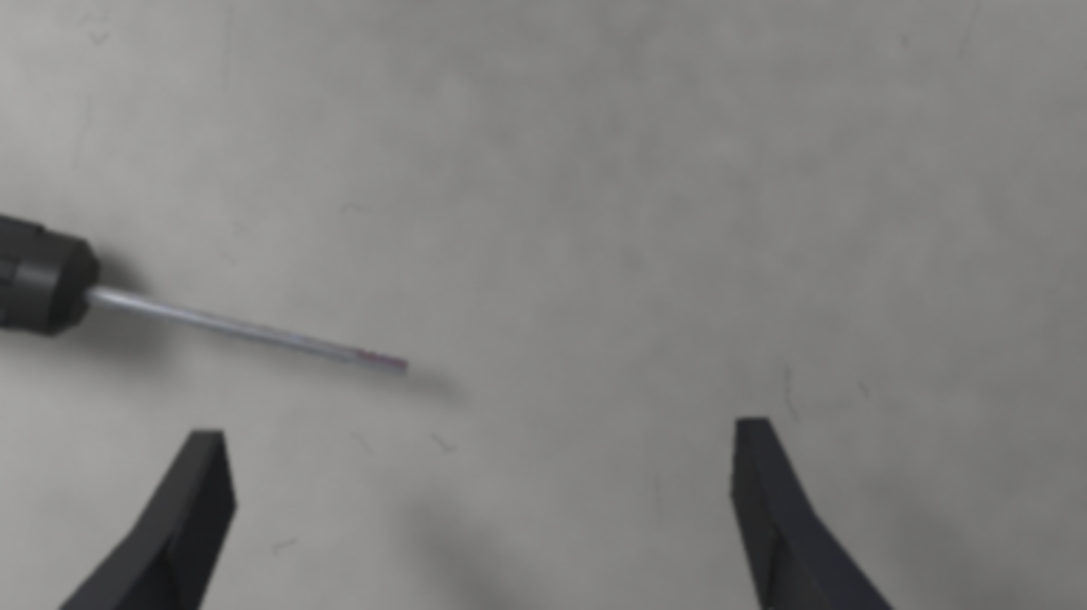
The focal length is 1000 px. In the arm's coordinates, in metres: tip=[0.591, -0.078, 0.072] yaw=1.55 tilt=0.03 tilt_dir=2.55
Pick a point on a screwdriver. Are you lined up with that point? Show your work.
Screwdriver: pixel (12, 273)
Spot straight below the gripper: (487, 327)
Offset right in the picture ~ -0.082 m
Offset up in the picture ~ 0.026 m
Picture right, in the arm's axes = (cos(yaw), sin(yaw)) = (cos(1.55), sin(1.55)) = (0.021, 1.000)
Picture up, in the arm's axes = (-sin(yaw), cos(yaw)) = (-1.000, 0.021)
Move = offset right * picture right + offset up * picture up = -0.082 * (0.021, 1.000) + 0.026 * (-1.000, 0.021) = (-0.028, -0.081) m
Goal = tip + move = (0.591, -0.078) + (-0.028, -0.081) = (0.563, -0.159) m
Distance to move = sqrt((-0.028)**2 + (-0.081)**2) = 0.086 m
Lined up (within 0.02 m)? 0.086 >= 0.02, so no
